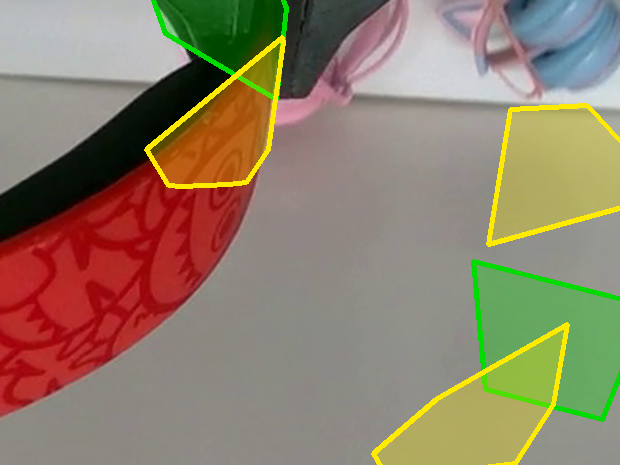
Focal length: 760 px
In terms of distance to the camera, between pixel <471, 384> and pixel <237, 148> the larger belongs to pixel <471, 384>.
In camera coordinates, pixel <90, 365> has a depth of 0.105 m.
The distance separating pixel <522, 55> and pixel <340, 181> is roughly 0.201 m.
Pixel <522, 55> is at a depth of 0.685 m.
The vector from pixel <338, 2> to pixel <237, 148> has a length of 0.026 m.
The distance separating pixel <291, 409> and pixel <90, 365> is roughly 0.499 m.
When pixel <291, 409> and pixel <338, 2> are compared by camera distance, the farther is pixel <291, 409>.
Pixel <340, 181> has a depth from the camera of 0.747 m.
